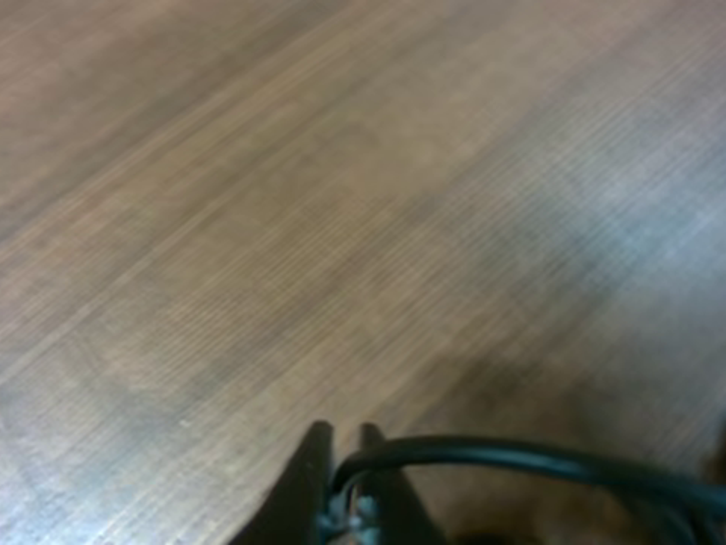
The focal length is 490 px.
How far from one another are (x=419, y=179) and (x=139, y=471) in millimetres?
145

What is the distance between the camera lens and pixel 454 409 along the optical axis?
166mm

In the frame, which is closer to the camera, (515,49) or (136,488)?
(136,488)

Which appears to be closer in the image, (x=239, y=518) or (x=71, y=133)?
(x=239, y=518)

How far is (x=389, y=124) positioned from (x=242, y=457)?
5.45 inches

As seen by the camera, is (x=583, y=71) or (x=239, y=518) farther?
(x=583, y=71)

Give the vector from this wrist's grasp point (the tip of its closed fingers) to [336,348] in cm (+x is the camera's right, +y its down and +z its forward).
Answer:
(-0.6, -0.7, 7.8)

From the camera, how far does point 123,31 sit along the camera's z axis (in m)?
0.218

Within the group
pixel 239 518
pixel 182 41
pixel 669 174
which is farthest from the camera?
pixel 182 41

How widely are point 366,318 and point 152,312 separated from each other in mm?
78

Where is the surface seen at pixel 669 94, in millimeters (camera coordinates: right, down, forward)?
(129, -75, 208)

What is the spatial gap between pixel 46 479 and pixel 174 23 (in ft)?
0.632

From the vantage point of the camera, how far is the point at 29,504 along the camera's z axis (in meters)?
0.156

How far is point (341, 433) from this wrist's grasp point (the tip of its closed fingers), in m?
0.071

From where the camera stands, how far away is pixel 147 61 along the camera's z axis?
0.213m

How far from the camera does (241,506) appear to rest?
15.6 cm

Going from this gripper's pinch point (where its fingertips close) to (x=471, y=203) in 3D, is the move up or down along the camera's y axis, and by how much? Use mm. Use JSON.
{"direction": "up", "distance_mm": 60}

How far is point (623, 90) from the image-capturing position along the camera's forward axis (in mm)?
208

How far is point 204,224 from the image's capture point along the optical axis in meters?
0.188

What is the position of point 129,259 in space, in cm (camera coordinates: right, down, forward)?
(-8.9, -0.5, 18.3)

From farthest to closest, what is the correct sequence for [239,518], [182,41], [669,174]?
[182,41], [669,174], [239,518]

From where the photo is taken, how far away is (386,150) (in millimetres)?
198

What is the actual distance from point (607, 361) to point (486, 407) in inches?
1.81

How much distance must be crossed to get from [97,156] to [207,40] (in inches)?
2.81

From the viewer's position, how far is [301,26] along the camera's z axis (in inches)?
8.61

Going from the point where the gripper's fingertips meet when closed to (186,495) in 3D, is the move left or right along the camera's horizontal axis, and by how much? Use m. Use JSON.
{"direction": "left", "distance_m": 0.054}

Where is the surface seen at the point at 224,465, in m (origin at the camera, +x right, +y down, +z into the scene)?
(-0.046, 0.064, 0.160)
